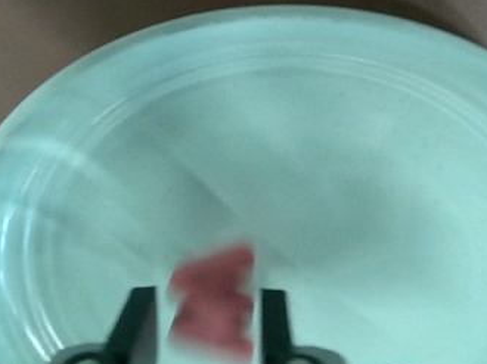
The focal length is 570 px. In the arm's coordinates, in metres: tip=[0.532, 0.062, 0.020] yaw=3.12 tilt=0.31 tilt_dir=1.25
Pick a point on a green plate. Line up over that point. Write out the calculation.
Green plate: at (481, 202)
Spot straight below the gripper: (214, 304)
Gap right in the picture ≈ 0.075 m
Gap up in the picture ≈ 0.033 m
Picture right, in the arm's axes = (cos(yaw), sin(yaw)) = (cos(3.12), sin(3.12)) = (-1.000, 0.022)
Picture up, in the arm's axes = (-sin(yaw), cos(yaw)) = (-0.022, -1.000)
Move = gap right × picture right + gap up × picture up = 0.075 × (-1.000, 0.022) + 0.033 × (-0.022, -1.000) = (-0.076, -0.031) m
New position = tip + move = (0.532, 0.062) + (-0.076, -0.031) = (0.456, 0.031) m
Length of the move = √((-0.076)² + (-0.031)²) = 0.082 m
Lined up already (within 0.02 m)? 0.082 ≥ 0.02, so no
